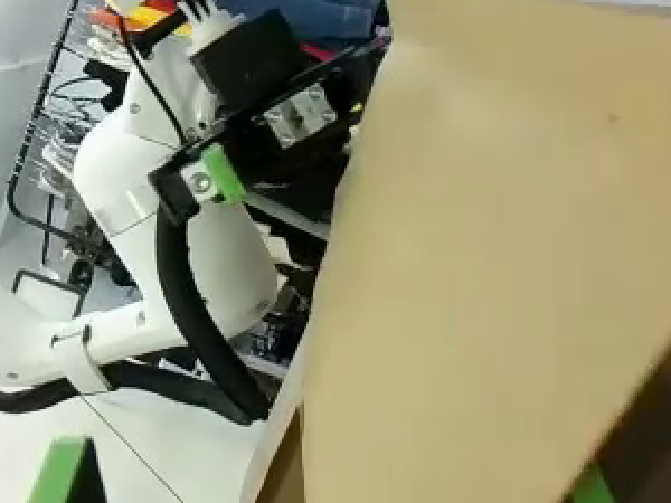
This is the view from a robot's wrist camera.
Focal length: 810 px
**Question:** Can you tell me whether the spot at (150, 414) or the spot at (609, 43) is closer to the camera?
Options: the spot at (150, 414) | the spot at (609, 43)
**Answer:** the spot at (609, 43)

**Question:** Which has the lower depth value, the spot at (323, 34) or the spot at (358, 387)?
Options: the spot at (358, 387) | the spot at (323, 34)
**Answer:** the spot at (358, 387)

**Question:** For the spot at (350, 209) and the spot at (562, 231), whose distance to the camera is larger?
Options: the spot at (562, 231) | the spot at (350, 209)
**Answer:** the spot at (350, 209)

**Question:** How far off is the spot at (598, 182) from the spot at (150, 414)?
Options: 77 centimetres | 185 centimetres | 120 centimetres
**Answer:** 185 centimetres

